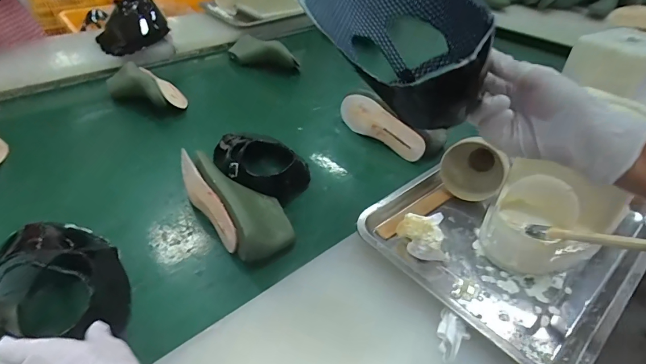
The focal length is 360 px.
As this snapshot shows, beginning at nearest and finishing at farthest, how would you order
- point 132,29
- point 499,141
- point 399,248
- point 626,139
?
1. point 626,139
2. point 499,141
3. point 399,248
4. point 132,29

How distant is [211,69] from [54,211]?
62.9 centimetres

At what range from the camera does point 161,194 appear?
63.5 cm

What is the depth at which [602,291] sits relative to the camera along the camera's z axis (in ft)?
1.410

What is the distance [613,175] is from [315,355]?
0.319 meters

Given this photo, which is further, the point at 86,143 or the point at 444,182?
the point at 86,143

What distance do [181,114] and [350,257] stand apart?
58.1 centimetres

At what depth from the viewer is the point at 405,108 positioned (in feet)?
1.060

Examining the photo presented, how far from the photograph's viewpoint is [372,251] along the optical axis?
1.508 ft

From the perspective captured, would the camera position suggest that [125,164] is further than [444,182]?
Yes

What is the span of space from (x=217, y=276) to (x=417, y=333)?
0.901ft

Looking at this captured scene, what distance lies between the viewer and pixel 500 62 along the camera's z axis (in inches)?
12.60

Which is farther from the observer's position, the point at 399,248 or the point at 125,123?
the point at 125,123

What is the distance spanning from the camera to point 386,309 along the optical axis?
1.351ft

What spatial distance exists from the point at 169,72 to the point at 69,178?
0.517 m

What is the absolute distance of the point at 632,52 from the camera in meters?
0.642

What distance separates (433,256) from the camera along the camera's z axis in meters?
0.451

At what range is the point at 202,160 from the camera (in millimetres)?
581

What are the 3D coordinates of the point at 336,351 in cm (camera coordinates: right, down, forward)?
(1.4, 17.6, 37.7)

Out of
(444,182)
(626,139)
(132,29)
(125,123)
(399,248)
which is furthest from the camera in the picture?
(132,29)

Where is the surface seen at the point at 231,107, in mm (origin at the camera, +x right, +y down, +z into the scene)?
(-243, -198, 960)

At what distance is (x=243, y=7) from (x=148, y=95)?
24.54 inches

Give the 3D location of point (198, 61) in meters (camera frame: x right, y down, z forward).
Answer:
(-0.386, -0.375, 1.127)
